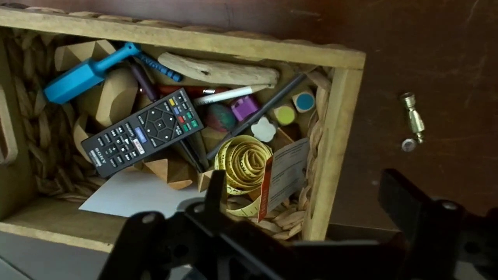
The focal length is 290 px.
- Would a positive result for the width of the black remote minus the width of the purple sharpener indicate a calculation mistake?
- No.
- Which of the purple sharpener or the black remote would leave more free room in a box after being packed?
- The purple sharpener.
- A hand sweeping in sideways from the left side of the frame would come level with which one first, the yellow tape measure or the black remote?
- The black remote.
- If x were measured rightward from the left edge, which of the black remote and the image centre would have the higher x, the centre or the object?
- The centre.
